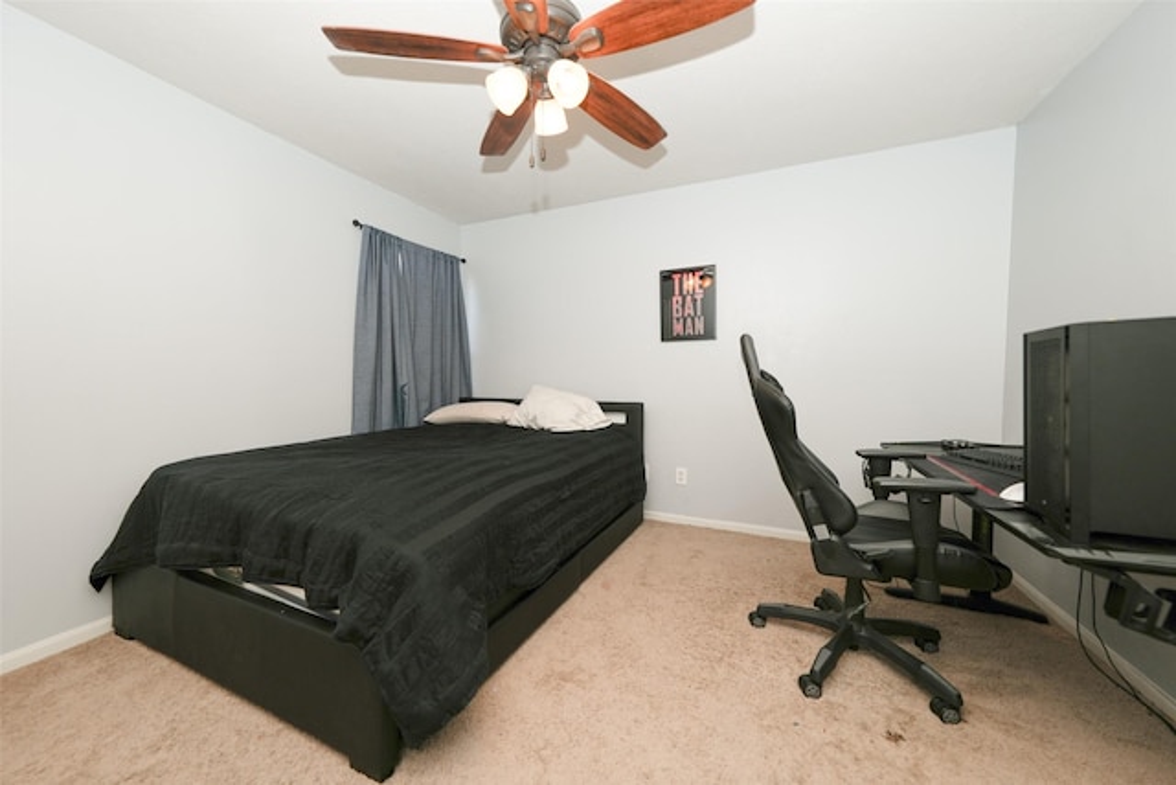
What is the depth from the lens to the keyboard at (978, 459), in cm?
176.7
